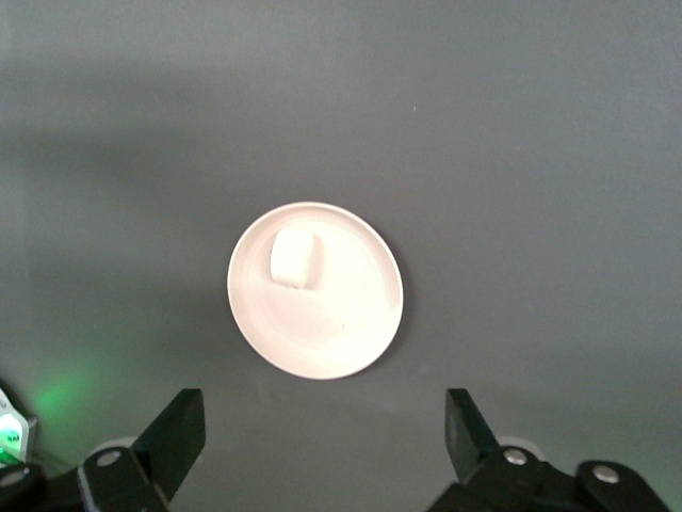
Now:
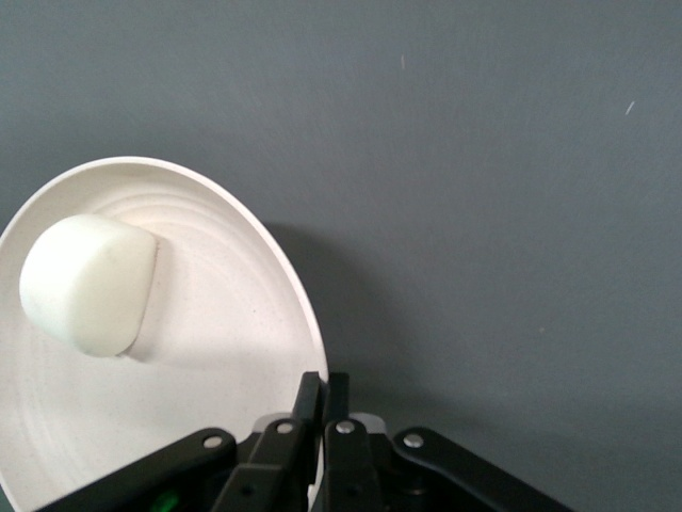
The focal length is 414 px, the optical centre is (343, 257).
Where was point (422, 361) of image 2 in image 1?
[407, 259]
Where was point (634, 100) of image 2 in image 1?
[520, 142]
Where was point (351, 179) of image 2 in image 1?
[379, 165]
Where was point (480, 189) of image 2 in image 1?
[444, 177]
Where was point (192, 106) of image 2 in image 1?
[290, 113]
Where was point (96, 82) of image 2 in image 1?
[228, 89]
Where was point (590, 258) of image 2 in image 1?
[491, 215]
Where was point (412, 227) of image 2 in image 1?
[409, 193]
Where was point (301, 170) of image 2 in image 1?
[352, 157]
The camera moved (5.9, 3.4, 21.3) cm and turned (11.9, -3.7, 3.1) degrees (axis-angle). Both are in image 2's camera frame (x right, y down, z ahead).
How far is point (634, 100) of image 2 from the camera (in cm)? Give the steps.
In image 1: (520, 142)
Lens distortion: small
Corrected for the turn = (520, 142) rotated by (-11.9, 3.7, -3.1) degrees = (541, 219)
Disparity in y = 219 − 100 = 119 px
Pixels from centre = 219 − 257 = -38 px
Depth = (focal length × move down − pixels from centre × move ahead) / disparity = (414 × 3.4 − (-38) × 21.3) / 119 = (1407.6 − (-809.4)) / 119 = 2217 / 119 = 18.6 cm
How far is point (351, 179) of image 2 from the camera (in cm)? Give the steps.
In image 1: (379, 165)
Lens distortion: small
Corrected for the turn = (379, 165) rotated by (-11.9, 3.7, -3.1) degrees = (402, 250)
Disparity in y = 250 − 179 = 71 px
Pixels from centre = 250 − 257 = -7 px
Depth = (focal length × move down − pixels from centre × move ahead) / disparity = (414 × 3.4 − (-7) × 21.3) / 71 = (1407.6 − (-149.1)) / 71 = 1556.7 / 71 = 21.9 cm
